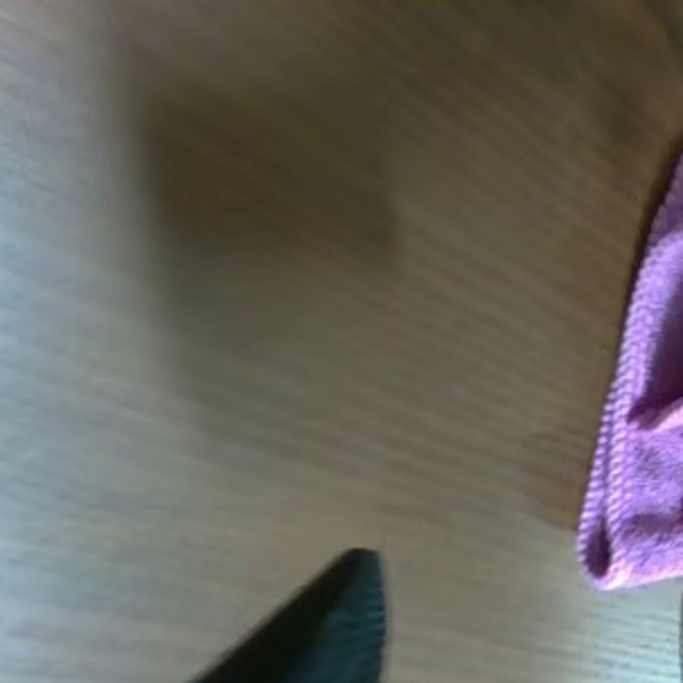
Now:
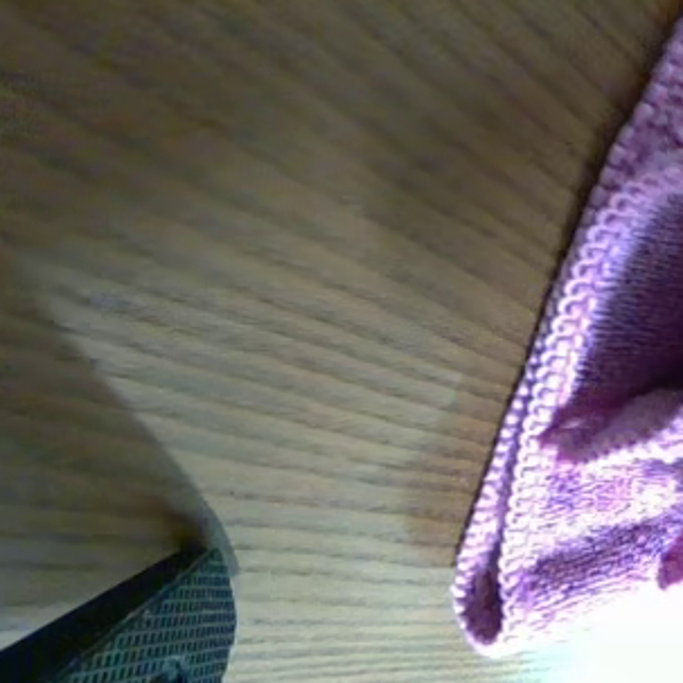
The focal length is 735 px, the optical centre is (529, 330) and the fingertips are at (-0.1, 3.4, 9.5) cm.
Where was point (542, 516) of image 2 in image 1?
[632, 478]
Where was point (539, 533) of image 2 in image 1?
[631, 491]
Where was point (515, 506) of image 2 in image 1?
[613, 468]
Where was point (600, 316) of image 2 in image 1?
[656, 328]
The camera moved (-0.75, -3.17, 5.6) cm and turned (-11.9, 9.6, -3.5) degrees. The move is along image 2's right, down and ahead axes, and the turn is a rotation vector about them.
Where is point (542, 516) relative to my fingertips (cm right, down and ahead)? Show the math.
In image 1: (632, 478)
Lens distortion: small
Corrected for the turn = (632, 478) rotated by (11.9, -9.6, 3.5) degrees = (503, 325)
Shift in y = 325 − 516 = -191 px
Pixels from centre = 325 − 330 = -5 px
Depth = (focal length × move down − pixels from centre × move ahead) / shift = (735 × (-3.17) − (-5) × 5.6) / (-191) = (-2329.95 − (-28)) / (-191) = -2301.95 / (-191) = 12.1 cm
Right of the camera = (x − centre x) × depth / focal length = (542 − 529) × 12.1 / 735 = 0.2 cm
Down from the camera = (y − centre y) × depth / focal length = (516 − 330) × 12.1 / 735 = 3.1 cm
From the fingertips = (right, down, depth) − fingertips = (0.2, 3.1, 12.1) − (-0.1, 3.4, 9.5) = (0.3, -0.3, 2.6) cm
Between the fingers? no
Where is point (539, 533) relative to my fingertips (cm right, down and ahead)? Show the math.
In image 1: (631, 491)
Lens distortion: small
Corrected for the turn = (631, 491) rotated by (11.9, -9.6, 3.5) degrees = (501, 337)
Shift in y = 337 − 533 = -196 px
Pixels from centre = 337 − 330 = 7 px
Depth = (focal length × move down − pixels from centre × move ahead) / shift = (735 × (-3.17) − 7 × 5.6) / (-196) = (-2329.95 − 39.2) / (-196) = -2369.15 / (-196) = 12.1 cm
Right of the camera = (x − centre x) × depth / focal length = (539 − 529) × 12.1 / 735 = 0.2 cm
Down from the camera = (y − centre y) × depth / focal length = (533 − 330) × 12.1 / 735 = 3.3 cm
From the fingertips = (right, down, depth) − fingertips = (0.2, 3.3, 12.1) − (-0.1, 3.4, 9.5) = (0.3, -0.1, 2.6) cm
Between the fingers? no
